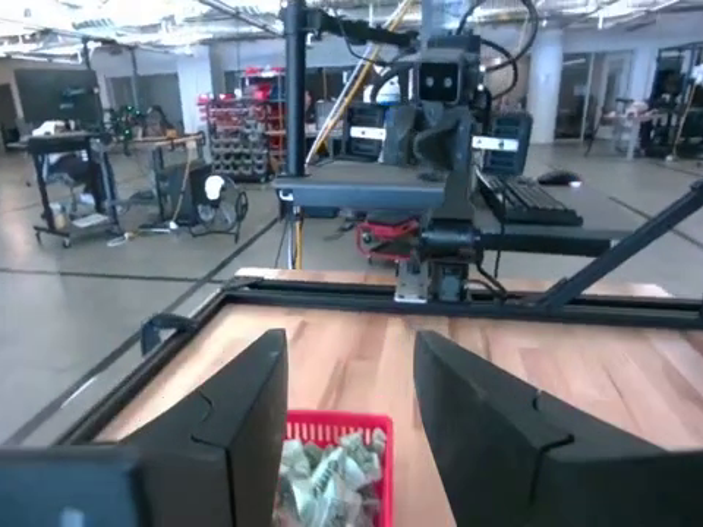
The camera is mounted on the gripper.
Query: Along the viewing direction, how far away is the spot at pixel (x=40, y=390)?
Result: Roughly 198cm.
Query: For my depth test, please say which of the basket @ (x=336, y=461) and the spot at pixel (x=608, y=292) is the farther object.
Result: The spot at pixel (x=608, y=292) is the farther one.
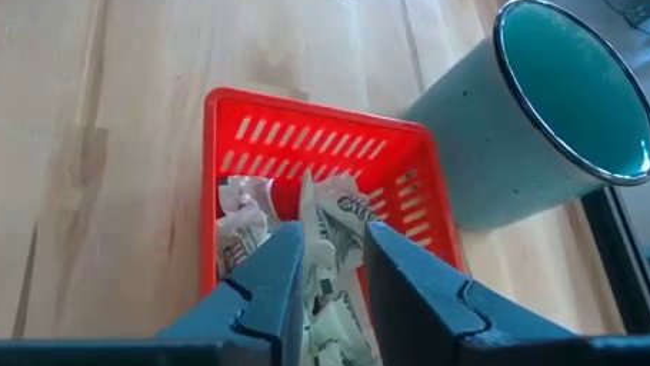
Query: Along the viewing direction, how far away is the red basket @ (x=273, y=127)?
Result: Roughly 21cm.
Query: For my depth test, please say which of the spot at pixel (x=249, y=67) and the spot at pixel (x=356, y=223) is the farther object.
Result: The spot at pixel (x=249, y=67) is the farther one.
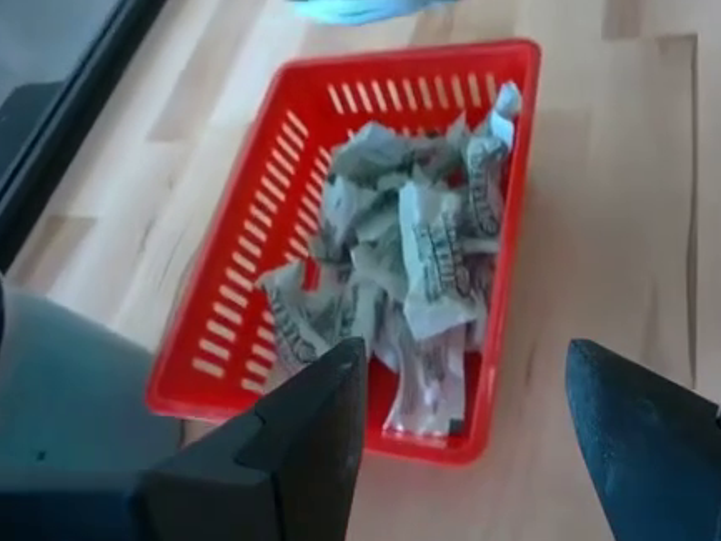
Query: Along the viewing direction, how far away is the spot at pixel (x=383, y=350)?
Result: Roughly 20cm.
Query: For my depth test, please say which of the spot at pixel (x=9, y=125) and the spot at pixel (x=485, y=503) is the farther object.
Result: The spot at pixel (x=9, y=125) is the farther one.
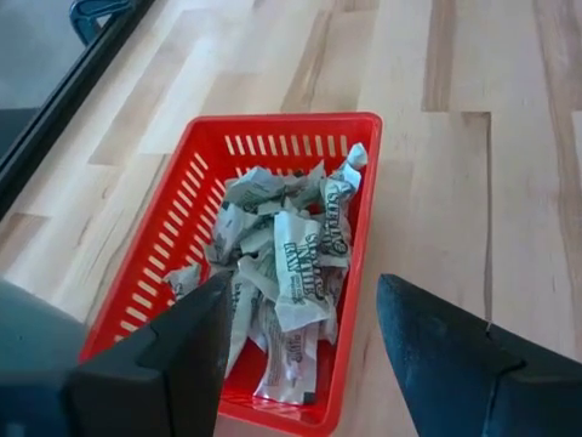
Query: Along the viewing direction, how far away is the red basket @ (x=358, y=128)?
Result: Roughly 21cm.
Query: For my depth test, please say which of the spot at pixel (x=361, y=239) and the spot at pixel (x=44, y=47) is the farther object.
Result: The spot at pixel (x=44, y=47) is the farther one.
